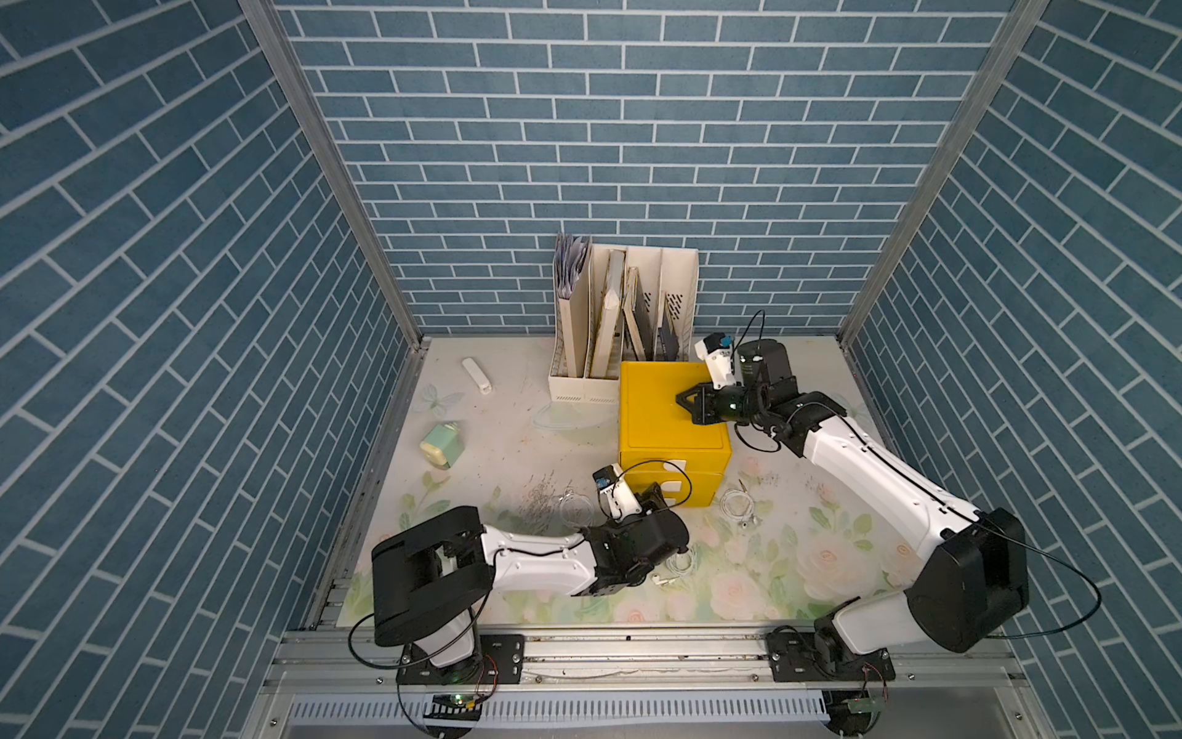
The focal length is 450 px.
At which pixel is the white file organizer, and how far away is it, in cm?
(615, 305), 94.0 cm
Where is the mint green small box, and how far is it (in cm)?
(442, 444), 93.7 cm
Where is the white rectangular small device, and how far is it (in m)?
(484, 385), 1.094 m
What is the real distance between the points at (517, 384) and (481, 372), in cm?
9.1
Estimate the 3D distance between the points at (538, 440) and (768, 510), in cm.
51.6
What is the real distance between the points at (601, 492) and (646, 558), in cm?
13.6
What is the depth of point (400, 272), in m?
1.115
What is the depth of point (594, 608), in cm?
80.3
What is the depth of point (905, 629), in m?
0.528
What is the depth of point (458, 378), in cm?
113.9
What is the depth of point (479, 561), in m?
0.467
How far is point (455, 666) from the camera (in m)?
0.625
